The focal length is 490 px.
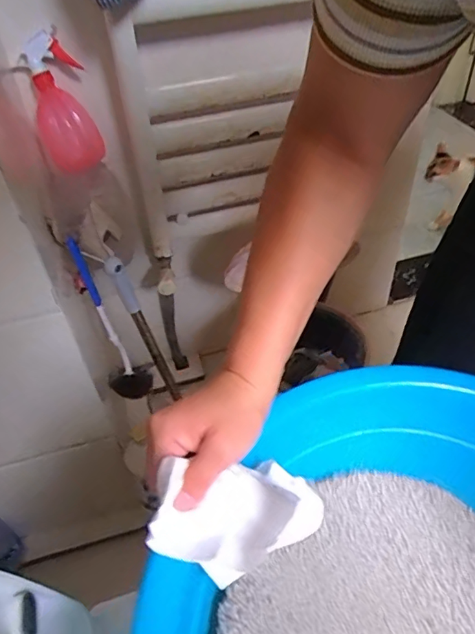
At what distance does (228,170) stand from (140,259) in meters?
0.277

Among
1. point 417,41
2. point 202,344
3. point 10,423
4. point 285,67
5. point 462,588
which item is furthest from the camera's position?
point 202,344

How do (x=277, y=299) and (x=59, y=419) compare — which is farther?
(x=59, y=419)

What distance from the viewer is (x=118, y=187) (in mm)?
896

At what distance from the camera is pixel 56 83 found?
0.781 meters

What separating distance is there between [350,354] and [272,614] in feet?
2.036

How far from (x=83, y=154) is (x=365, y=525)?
701 millimetres

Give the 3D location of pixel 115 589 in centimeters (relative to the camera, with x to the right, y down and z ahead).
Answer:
(-25.8, 57.6, 104.2)

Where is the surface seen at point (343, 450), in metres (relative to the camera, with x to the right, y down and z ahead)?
(0.106, 0.134, 0.495)

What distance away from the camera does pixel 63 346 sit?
68.0 cm

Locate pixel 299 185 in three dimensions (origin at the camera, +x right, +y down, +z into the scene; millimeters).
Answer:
(48, -100, 375)

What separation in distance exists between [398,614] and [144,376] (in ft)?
2.068

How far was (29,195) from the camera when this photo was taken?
83.5 centimetres

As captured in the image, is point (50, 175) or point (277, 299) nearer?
point (277, 299)

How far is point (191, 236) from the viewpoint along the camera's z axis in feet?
3.282

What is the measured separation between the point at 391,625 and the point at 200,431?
25.6cm

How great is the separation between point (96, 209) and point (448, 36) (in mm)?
719

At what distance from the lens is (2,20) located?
69.1 centimetres

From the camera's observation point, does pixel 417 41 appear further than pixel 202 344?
No

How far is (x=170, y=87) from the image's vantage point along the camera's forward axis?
775 mm

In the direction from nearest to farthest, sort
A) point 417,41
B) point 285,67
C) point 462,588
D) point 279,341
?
point 417,41
point 279,341
point 462,588
point 285,67

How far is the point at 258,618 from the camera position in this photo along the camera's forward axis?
0.401 m

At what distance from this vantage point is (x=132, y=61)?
0.722 meters
